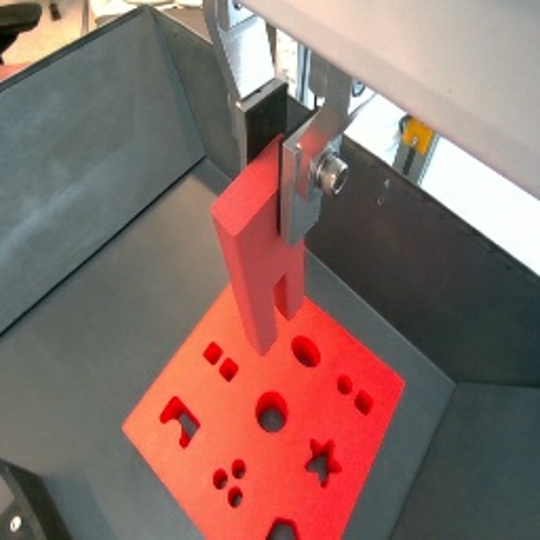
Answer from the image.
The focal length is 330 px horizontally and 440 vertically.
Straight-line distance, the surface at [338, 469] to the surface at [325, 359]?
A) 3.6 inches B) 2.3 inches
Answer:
A
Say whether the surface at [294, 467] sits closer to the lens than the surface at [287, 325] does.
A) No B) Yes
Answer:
B
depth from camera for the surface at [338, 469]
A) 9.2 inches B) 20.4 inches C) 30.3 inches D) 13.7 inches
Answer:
D
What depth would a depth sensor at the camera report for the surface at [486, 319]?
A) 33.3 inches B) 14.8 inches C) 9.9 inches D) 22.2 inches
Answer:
B
